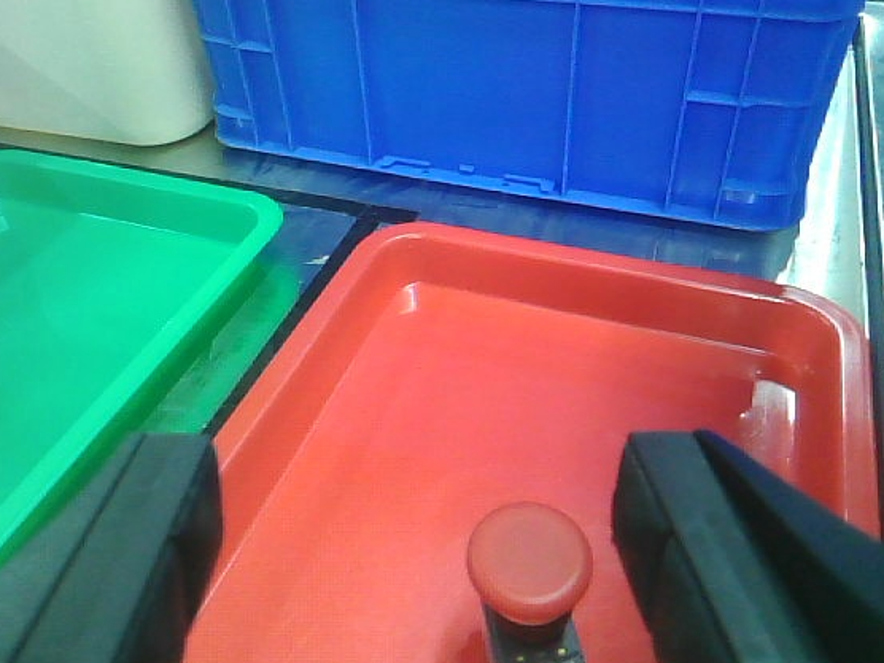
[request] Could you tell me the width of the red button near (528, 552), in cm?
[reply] It's about 4 cm across.
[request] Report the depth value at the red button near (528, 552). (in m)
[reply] Roughly 0.24 m.
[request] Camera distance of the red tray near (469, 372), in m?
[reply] The depth is 0.40 m.
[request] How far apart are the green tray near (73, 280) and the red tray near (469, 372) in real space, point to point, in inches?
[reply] About 10 in, straight-line.
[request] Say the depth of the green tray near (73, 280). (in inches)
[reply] Looks like 19 in.
